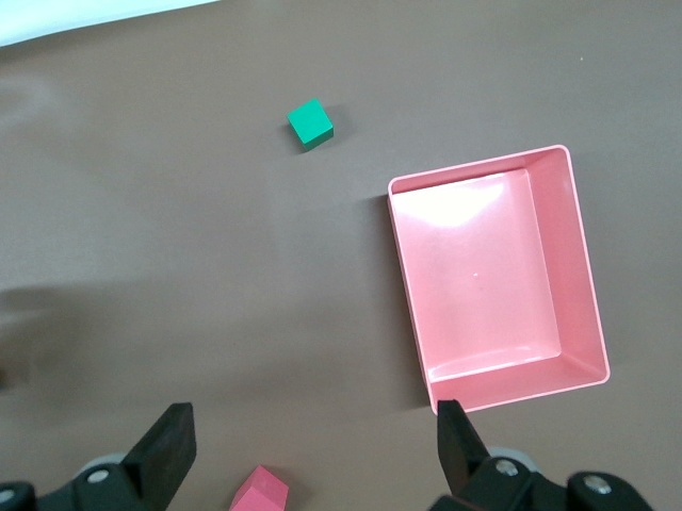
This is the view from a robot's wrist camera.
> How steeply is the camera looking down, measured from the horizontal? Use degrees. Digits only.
89
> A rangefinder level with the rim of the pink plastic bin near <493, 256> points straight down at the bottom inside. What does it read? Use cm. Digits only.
9.0
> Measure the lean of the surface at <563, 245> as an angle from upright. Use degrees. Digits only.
6
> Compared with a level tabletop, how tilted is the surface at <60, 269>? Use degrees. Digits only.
0
